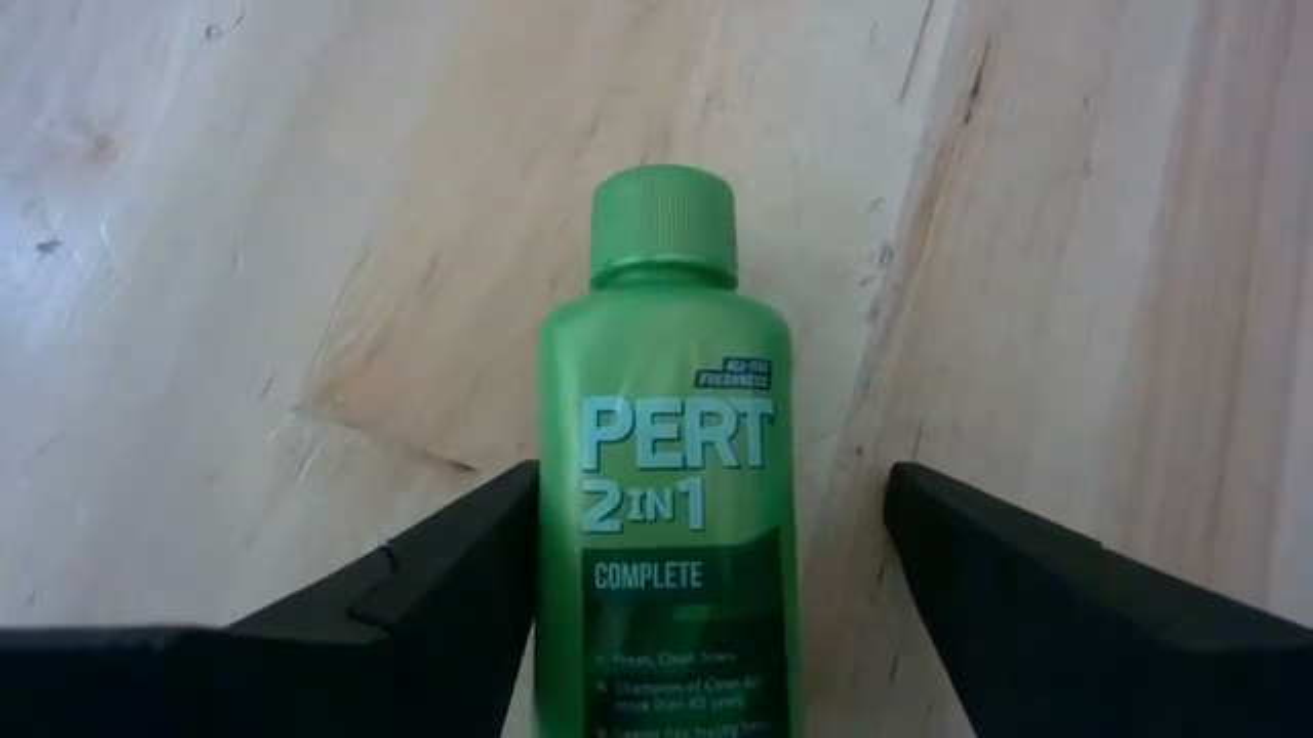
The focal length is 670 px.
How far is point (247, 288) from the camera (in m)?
0.11
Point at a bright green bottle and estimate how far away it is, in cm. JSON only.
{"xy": [667, 657], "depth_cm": 7.6}
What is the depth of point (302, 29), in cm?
11.8
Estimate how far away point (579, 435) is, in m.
0.08
